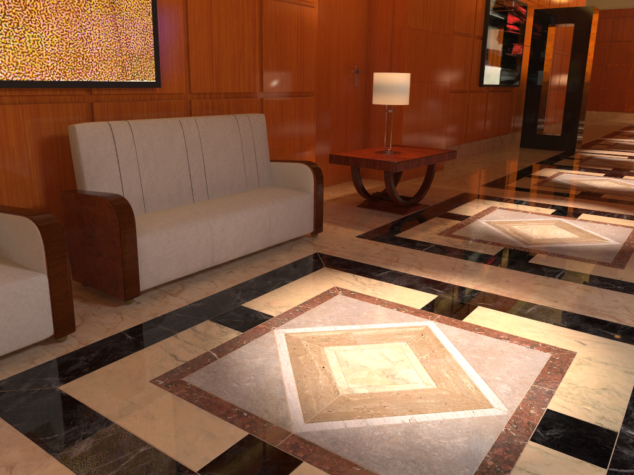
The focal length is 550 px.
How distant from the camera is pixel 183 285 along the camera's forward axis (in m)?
3.26

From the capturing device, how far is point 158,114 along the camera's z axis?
3.83 meters

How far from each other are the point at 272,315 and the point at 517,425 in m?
1.33

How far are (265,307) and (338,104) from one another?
149 inches

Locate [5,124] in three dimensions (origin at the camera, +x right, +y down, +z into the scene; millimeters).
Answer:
(-1714, -504, 3017)

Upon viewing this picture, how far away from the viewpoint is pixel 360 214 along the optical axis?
5.06 meters

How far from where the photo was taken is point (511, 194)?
6.07 meters

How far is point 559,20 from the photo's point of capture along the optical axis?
967 centimetres

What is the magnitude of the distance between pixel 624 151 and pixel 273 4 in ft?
27.2

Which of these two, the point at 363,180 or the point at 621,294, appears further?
the point at 363,180

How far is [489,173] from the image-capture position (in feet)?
24.4

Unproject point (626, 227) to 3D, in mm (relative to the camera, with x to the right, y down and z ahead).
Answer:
(2670, 107, 4736)

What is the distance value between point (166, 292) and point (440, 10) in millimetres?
5342

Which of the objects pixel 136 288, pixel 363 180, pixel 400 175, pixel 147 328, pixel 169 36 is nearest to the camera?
pixel 147 328

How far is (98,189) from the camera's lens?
3.15 metres

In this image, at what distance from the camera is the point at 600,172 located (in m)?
7.71

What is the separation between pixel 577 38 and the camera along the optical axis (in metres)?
9.56

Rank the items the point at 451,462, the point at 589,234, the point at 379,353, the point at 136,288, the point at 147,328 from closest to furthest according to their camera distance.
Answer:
the point at 451,462 < the point at 379,353 < the point at 147,328 < the point at 136,288 < the point at 589,234

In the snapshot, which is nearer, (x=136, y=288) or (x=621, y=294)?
(x=136, y=288)

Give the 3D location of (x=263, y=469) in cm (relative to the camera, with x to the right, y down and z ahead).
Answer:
(-17, 80, 174)

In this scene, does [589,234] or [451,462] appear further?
[589,234]

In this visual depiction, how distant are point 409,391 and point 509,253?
2.09m

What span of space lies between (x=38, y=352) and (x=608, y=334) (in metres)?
2.69
